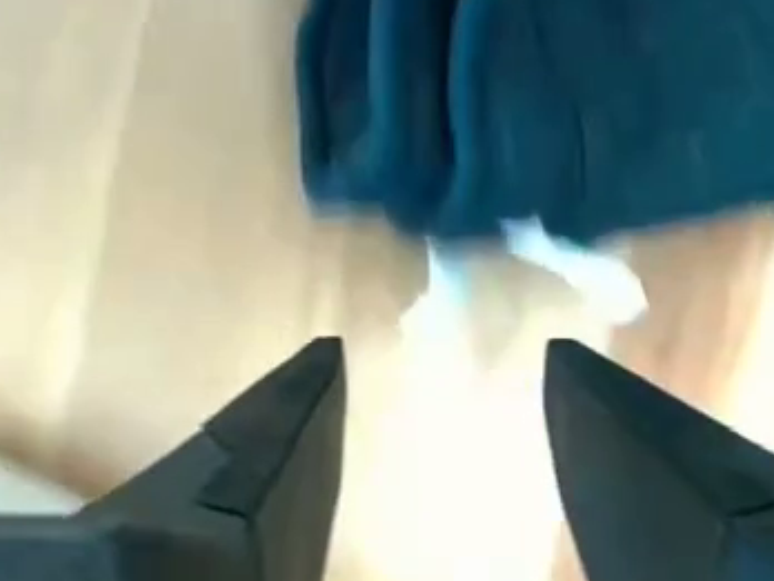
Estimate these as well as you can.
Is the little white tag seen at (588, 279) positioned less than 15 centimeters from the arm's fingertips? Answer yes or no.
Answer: yes
